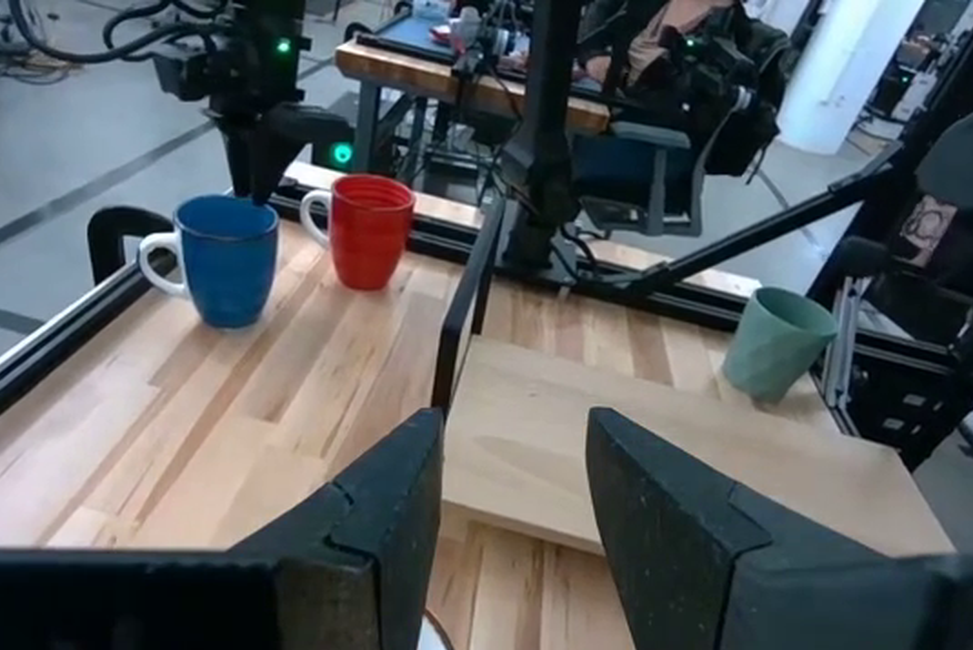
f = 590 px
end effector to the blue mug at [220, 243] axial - 389 mm
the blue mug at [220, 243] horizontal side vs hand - left
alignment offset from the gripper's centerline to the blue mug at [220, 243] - left: 219 mm and down: 41 mm
